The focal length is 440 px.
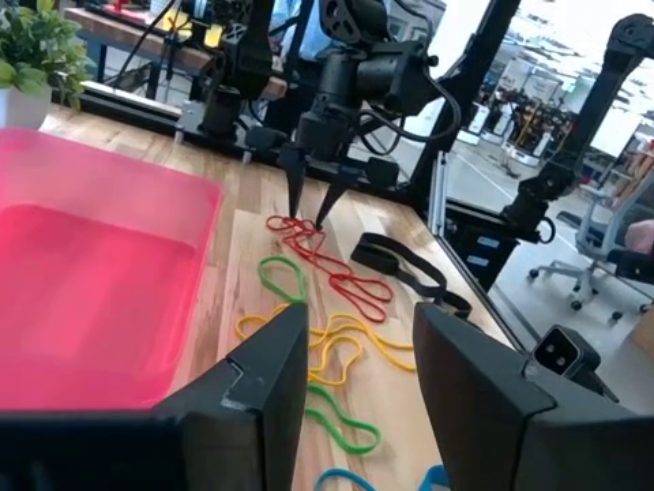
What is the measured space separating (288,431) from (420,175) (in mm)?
742

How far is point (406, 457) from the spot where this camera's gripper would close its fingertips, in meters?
0.230

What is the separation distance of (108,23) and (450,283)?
1.547m

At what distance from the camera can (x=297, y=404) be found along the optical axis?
3.41 inches

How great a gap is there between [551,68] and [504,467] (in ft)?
14.611

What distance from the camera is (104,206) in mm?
418

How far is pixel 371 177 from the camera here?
0.537 meters

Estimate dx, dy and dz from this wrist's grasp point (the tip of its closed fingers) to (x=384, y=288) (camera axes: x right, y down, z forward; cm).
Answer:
(5.5, 2.9, 39.1)

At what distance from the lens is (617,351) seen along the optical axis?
2201mm

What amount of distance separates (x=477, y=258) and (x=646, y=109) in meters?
3.224

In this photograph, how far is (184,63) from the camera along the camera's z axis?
168.4 cm

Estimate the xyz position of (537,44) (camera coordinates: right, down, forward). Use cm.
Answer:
(182.1, -173.7, 378.6)

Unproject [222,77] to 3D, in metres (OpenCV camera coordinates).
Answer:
(-0.160, -0.259, 0.680)

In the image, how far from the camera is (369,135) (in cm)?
52.6

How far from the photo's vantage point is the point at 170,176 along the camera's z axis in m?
0.415

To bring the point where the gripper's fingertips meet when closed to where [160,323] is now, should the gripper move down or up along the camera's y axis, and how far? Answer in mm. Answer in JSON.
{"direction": "down", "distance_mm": 39}

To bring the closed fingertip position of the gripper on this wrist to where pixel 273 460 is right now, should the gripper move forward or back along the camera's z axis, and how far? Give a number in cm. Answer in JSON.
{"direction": "back", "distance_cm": 4.4}

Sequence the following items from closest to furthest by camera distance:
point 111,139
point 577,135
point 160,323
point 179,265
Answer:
point 160,323 < point 179,265 < point 111,139 < point 577,135

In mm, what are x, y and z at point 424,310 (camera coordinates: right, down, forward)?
(22, 15, 101)

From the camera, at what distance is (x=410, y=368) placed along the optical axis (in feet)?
1.259

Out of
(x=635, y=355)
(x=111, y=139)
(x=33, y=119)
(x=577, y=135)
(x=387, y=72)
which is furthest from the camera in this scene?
(x=635, y=355)

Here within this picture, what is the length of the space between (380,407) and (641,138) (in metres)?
3.685

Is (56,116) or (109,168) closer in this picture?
(109,168)

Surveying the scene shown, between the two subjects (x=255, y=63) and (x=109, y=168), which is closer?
(x=109, y=168)

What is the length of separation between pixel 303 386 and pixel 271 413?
0.107 ft

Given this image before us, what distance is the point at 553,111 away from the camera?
12.494ft
